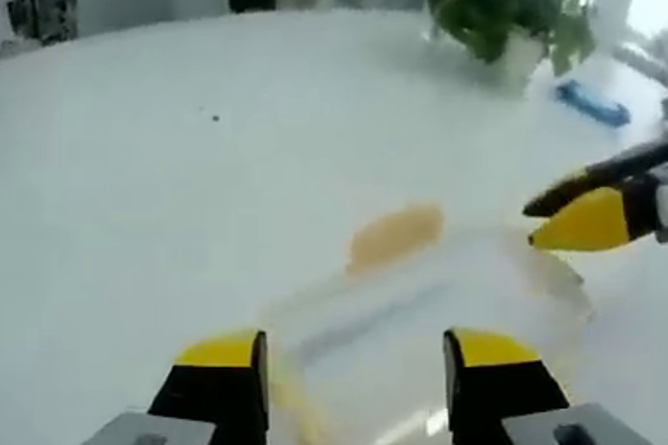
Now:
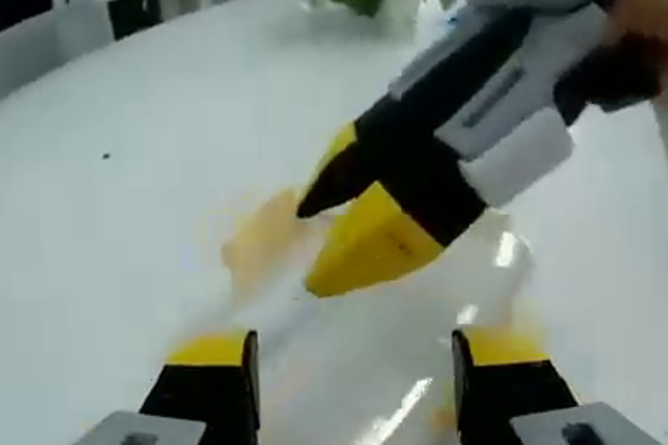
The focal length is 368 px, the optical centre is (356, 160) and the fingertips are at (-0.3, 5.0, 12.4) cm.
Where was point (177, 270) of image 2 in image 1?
[261, 253]
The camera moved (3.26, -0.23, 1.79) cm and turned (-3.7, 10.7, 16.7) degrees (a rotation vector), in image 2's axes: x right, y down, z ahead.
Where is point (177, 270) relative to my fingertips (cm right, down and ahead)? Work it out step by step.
In image 1: (261, 253)
Lens distortion: too large to triangulate
Estimated depth ≈ 25.5 cm
Right of the camera ≈ -14.1 cm
Down from the camera ≈ 8.7 cm
From the fingertips = (right, down, depth) − fingertips = (-14.1, 8.7, 25.5) − (-0.3, 5.0, 12.4) = (-13.8, 3.7, 13.1) cm
Would the fingertips close on that exact spot? no
